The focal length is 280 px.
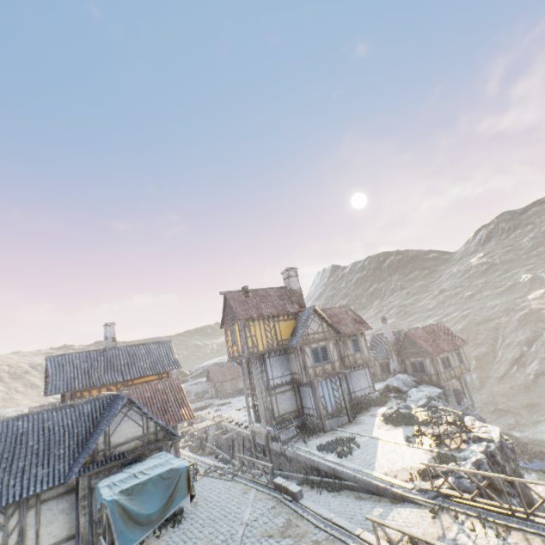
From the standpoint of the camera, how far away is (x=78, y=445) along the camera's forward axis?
1346 cm

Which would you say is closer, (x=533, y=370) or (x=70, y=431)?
(x=70, y=431)

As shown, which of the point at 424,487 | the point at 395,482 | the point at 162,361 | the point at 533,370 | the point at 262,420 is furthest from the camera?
the point at 533,370

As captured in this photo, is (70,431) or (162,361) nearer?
(70,431)

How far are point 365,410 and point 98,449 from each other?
2130 cm

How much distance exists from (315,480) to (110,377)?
1767 centimetres

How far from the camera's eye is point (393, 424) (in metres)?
20.1

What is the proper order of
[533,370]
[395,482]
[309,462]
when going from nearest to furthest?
[395,482] < [309,462] < [533,370]

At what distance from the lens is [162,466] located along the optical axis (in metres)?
12.5

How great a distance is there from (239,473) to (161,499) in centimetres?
746

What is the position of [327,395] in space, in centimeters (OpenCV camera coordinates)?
(469, 1059, 2313)

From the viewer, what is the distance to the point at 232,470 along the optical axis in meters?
17.7

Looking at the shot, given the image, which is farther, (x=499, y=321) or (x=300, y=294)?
(x=499, y=321)

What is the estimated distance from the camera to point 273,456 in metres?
21.9

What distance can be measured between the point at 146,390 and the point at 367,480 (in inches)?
640

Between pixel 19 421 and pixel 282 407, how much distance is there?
670 inches

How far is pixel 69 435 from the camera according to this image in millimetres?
13637

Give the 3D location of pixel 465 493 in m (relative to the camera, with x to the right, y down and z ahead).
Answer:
(7.98, 9.23, 11.24)

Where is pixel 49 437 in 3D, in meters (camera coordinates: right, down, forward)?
(-10.79, 8.06, 13.27)

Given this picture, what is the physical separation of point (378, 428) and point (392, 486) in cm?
811

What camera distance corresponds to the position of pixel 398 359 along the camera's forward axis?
32933 millimetres

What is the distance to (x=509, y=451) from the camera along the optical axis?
1431 cm

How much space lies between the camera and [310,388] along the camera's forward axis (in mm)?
22873
